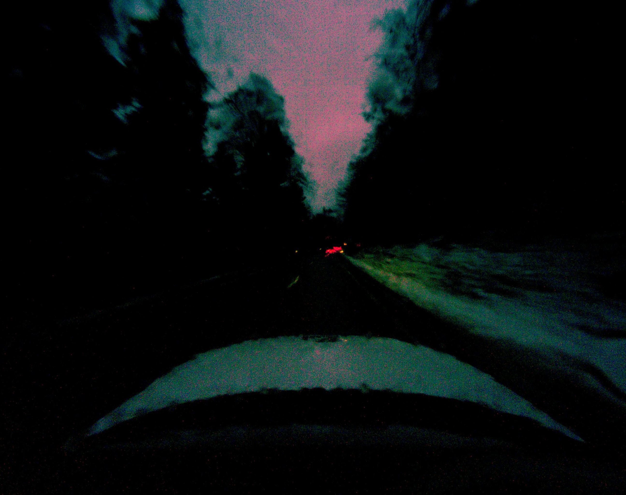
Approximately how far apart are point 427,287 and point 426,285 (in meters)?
0.22

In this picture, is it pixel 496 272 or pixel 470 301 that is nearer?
pixel 470 301

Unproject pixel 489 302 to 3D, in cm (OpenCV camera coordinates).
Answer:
(391, 125, 533)

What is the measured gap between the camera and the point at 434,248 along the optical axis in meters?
10.6

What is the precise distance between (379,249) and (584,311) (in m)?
15.1

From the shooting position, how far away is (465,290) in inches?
256

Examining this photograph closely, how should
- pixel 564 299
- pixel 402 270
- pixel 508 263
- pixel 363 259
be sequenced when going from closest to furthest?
pixel 564 299 < pixel 508 263 < pixel 402 270 < pixel 363 259

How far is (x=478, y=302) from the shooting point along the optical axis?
5.54 metres

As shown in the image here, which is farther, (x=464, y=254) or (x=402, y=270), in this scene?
(x=402, y=270)

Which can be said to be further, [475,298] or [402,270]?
[402,270]

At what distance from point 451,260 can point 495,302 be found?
337 centimetres

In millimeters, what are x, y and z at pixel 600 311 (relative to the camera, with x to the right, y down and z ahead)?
(4431, 1006, 3671)

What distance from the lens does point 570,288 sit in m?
4.39

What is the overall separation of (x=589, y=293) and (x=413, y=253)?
774 cm

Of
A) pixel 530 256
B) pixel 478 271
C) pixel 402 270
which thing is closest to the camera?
pixel 530 256

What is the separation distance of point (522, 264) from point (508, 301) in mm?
1351

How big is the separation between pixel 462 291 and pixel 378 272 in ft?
19.6

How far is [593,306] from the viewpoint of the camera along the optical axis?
12.5ft

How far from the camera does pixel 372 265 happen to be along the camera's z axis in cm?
1659

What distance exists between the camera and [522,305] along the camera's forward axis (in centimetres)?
466

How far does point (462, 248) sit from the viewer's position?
28.2 ft

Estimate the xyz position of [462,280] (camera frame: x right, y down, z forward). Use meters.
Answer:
(4.35, 1.03, 7.02)

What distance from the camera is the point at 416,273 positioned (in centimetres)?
987
